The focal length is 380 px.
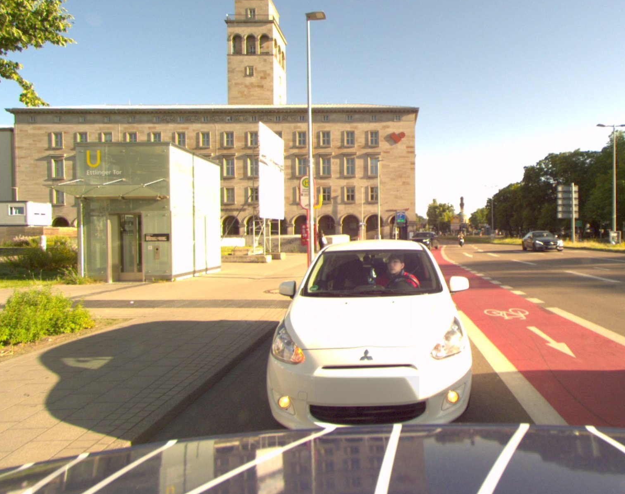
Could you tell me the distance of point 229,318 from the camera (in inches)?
303

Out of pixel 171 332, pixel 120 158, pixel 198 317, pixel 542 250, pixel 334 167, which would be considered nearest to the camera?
pixel 171 332

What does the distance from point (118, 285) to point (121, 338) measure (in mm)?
7199

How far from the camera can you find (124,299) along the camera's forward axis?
10524 mm

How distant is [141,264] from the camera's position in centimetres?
1279

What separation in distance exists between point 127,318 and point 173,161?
6.18m

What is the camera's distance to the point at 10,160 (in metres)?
70.5

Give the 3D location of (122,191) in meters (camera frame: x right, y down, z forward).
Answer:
(-5.01, -1.58, 11.93)

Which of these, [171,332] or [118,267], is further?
[118,267]

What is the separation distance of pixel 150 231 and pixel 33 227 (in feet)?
152

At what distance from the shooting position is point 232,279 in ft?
45.4

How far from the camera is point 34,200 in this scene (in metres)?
65.9

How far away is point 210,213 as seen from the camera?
15087 millimetres

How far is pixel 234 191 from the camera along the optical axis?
60285 millimetres

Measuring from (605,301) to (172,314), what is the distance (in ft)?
30.0

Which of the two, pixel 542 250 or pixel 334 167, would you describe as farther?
pixel 334 167

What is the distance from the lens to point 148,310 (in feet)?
29.0

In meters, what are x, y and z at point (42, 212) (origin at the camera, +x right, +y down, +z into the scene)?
(-31.52, -4.28, 54.75)

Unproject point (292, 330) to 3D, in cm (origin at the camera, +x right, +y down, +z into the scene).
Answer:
(-11, 69, 324)

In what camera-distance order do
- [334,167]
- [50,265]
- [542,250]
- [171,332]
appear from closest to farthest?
[171,332] < [50,265] < [542,250] < [334,167]

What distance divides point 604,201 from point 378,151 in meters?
33.8

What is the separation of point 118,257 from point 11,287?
2742 millimetres

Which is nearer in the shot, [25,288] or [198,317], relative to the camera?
[198,317]
